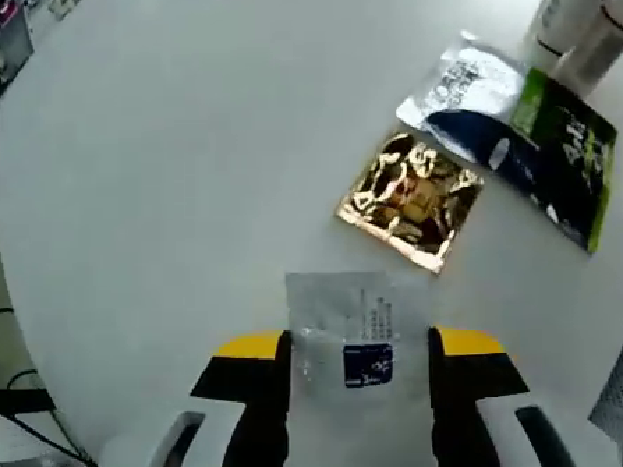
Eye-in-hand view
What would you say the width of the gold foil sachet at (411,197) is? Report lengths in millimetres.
Probably around 61 mm.

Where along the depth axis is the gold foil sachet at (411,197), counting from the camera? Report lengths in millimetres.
Somewhere near 157 mm.

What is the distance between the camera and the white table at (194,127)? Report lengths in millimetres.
Roughly 182 mm.

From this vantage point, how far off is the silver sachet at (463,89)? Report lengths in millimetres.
Depth: 179 mm.

